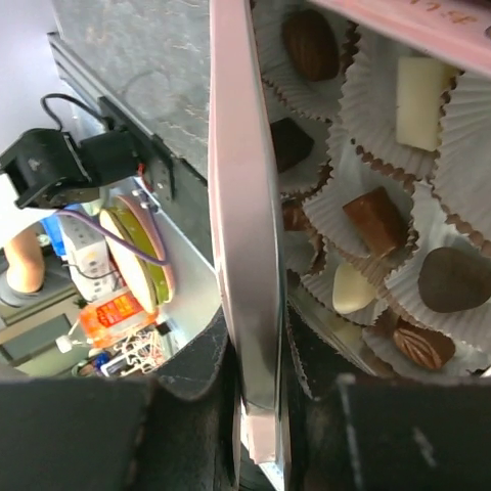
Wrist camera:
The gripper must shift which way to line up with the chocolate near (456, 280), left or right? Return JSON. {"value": "right"}
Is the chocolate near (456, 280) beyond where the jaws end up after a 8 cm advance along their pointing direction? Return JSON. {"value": false}
